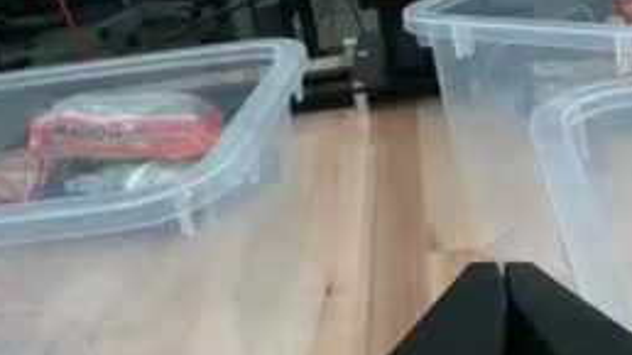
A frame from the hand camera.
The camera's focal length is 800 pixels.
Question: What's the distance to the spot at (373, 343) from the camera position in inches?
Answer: around 16.6 inches

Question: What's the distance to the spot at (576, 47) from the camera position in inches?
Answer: around 13.4 inches

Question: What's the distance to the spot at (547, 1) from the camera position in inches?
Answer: around 19.4 inches

